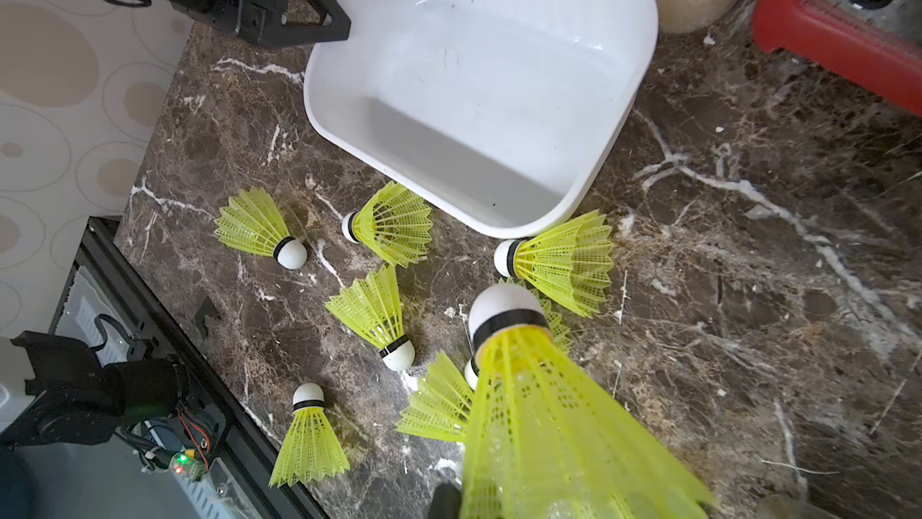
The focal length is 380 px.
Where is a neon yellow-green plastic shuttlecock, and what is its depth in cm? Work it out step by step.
Location: (392, 224)
Opposite edges: (365, 206), (427, 244)
Apparent size = sqrt((427 - 365)**2 + (244 - 206)**2) = 73 px
True size ~ 6.0 cm
Distance = focal length * true size / apparent size = 380 * 6.0 / 73 = 31.2 cm
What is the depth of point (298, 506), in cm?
37.6
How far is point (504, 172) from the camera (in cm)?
30.6
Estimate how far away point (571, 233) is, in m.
0.254
